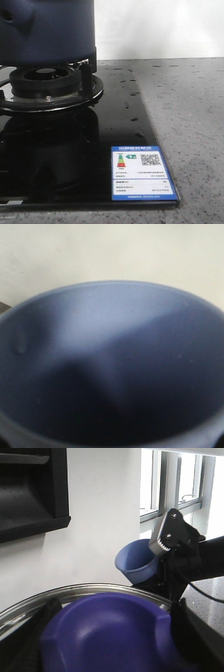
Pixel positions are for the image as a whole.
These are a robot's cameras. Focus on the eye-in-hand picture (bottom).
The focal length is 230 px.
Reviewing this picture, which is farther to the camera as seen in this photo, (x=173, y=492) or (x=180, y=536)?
(x=173, y=492)

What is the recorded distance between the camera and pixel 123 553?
1.223 ft

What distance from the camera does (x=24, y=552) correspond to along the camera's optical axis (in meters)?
0.45

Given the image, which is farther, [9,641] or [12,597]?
[12,597]

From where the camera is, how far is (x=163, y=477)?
155.1 cm

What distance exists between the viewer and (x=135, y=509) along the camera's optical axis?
735 mm

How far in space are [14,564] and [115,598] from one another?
37.2cm

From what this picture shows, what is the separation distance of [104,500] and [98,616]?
20.80 inches

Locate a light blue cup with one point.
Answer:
(135, 562)

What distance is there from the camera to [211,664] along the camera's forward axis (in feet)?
0.24

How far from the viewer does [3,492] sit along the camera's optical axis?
14.51 inches

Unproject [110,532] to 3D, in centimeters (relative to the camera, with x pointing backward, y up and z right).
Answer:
(-65.7, 8.0, -0.3)

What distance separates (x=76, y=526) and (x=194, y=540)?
0.31 metres

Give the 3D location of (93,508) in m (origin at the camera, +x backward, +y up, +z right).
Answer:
(-0.576, 0.131, -0.046)

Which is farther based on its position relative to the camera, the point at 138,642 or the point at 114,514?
the point at 114,514

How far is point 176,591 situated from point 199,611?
0.43m

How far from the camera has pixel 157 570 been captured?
330 mm

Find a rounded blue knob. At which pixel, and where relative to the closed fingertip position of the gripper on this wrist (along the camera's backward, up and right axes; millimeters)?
(108, 630), offset (12, -4, -4)

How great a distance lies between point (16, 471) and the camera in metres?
0.39
